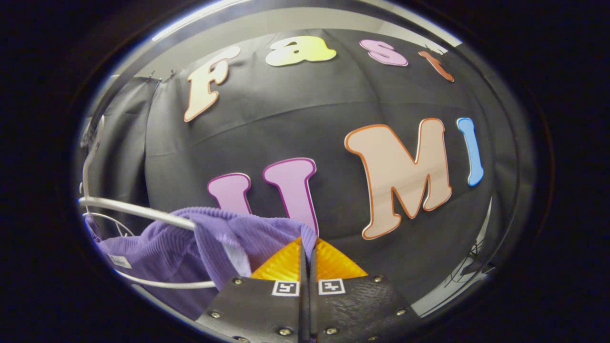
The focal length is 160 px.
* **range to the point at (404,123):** 32.0 cm.
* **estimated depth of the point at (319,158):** 33.4 cm.
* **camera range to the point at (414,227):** 32.8 cm.
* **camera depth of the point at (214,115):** 35.6 cm.
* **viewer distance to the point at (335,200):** 33.3 cm.
